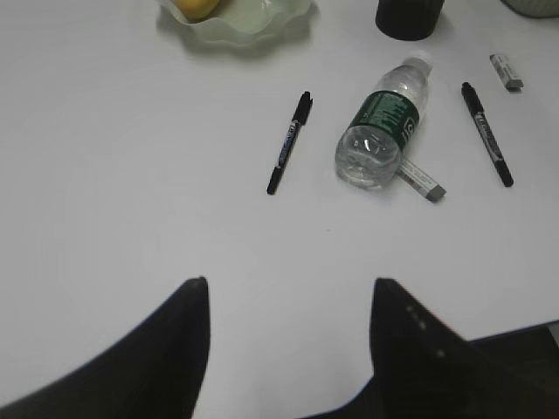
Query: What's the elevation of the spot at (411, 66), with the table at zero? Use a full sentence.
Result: The spot at (411, 66) is 4.6 cm above the table.
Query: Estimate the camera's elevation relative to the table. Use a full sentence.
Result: The camera is 34.5 cm above the table.
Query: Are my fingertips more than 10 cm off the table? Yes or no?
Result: Yes
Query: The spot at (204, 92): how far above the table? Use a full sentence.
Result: Relative to the table, the height of the spot at (204, 92) is 0.0 cm.
